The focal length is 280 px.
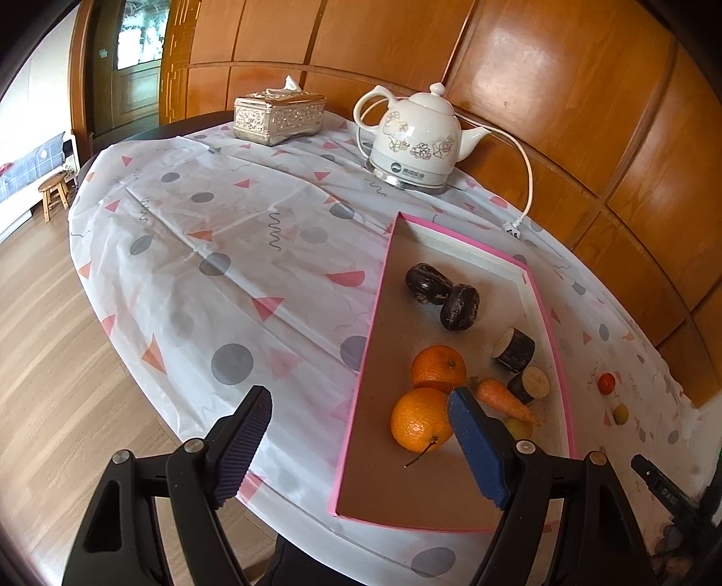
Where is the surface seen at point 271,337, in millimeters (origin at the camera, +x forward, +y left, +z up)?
(194, 63, -18)

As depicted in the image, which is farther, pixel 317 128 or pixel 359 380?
pixel 317 128

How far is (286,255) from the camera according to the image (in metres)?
0.254

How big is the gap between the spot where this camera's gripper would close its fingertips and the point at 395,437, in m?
0.051

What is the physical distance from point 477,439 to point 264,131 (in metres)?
0.552

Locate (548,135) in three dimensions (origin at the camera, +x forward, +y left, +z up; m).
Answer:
(0.345, -0.355, 0.333)

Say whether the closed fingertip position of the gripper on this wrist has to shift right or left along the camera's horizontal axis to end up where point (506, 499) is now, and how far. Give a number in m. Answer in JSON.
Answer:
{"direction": "right", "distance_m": 0.041}

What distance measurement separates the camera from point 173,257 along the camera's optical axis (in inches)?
8.47

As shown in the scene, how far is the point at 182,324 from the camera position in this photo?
0.182 metres

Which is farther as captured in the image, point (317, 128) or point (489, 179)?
point (317, 128)

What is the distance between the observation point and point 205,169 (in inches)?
13.33

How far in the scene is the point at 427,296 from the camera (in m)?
0.232

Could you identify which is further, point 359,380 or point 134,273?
point 134,273

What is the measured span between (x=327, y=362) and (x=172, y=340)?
0.402ft

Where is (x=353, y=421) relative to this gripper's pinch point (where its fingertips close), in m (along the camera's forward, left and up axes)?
(0.010, 0.003, -0.023)

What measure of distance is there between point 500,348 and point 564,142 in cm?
44.8

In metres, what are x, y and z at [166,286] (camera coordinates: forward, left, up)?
(0.196, 0.165, 0.023)

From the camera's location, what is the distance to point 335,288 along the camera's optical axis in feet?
0.792

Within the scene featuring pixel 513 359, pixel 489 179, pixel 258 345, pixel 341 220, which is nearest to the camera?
pixel 258 345

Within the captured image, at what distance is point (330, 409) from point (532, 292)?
26.8 cm

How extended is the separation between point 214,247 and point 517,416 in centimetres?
29.9

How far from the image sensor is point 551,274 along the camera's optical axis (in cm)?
35.2

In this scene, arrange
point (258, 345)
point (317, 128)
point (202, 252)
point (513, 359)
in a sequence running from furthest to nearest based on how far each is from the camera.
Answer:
point (317, 128) > point (202, 252) > point (513, 359) > point (258, 345)

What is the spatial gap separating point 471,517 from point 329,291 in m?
0.212

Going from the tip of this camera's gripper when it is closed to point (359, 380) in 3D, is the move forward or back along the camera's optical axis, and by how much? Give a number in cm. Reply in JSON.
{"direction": "forward", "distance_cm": 2.7}

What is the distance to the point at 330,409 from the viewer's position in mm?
174

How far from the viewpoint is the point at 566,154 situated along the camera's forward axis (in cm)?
34.3
